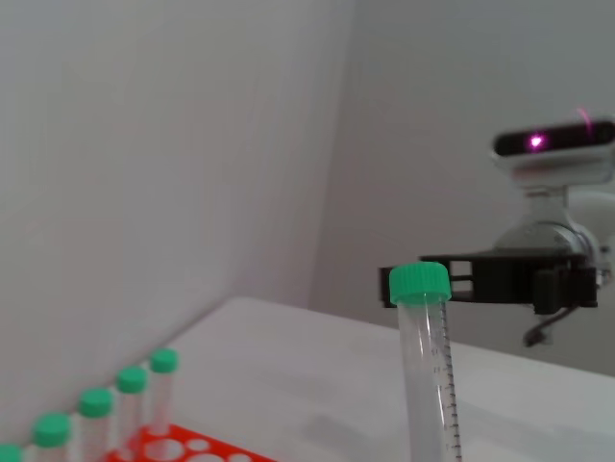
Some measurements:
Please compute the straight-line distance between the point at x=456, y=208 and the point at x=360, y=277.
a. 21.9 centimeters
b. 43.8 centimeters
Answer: a
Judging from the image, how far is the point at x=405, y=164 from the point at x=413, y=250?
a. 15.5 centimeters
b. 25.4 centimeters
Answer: a
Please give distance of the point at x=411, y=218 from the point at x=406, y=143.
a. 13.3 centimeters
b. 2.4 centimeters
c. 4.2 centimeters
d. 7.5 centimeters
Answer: a
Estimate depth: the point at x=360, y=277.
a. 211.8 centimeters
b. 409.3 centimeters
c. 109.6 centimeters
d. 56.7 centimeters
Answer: c
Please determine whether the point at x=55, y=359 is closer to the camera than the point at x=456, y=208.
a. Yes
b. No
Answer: a
